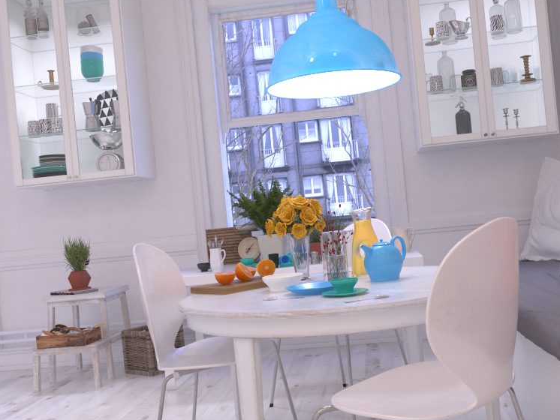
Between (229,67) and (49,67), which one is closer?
(49,67)

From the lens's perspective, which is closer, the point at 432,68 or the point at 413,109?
the point at 432,68

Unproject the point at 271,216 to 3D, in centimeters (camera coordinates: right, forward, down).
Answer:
(-5, 395, 4)

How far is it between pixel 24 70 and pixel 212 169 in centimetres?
135

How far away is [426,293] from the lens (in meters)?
1.91

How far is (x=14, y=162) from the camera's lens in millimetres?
4390

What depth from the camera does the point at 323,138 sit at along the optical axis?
25.7ft

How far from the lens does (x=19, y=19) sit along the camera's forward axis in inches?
172

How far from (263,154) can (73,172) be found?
3810mm

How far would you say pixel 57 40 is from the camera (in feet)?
14.3

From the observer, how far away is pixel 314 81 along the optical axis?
3.00 m

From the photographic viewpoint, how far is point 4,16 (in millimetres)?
4395

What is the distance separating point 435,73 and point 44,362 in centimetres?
329

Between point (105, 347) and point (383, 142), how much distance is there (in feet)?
7.26

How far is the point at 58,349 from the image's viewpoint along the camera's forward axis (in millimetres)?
3944

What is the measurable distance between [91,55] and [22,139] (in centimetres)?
70

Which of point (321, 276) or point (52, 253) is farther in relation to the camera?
point (52, 253)

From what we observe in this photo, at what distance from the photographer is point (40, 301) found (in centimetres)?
479

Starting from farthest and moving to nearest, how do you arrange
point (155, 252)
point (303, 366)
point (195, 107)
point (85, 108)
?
point (195, 107)
point (85, 108)
point (303, 366)
point (155, 252)

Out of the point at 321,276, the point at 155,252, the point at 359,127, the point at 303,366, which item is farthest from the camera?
the point at 359,127

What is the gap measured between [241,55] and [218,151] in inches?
28.0

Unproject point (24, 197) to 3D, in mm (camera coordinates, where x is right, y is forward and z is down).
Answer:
(-1807, 4804, -88)

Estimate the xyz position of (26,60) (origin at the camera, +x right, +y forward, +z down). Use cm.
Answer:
(-163, 438, -97)
